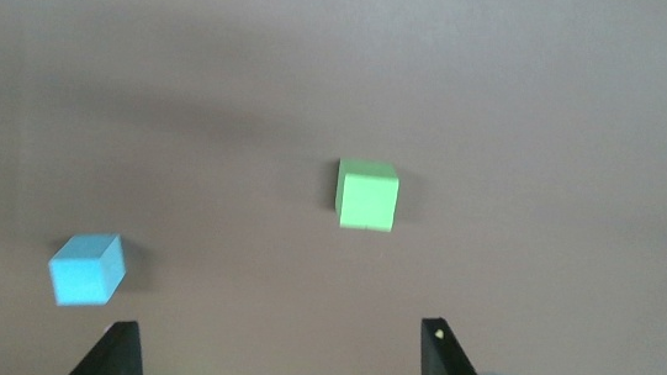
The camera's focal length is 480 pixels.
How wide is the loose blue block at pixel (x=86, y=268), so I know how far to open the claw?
approx. 86 millimeters
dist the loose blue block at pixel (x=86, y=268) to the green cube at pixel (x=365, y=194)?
approx. 330 millimeters
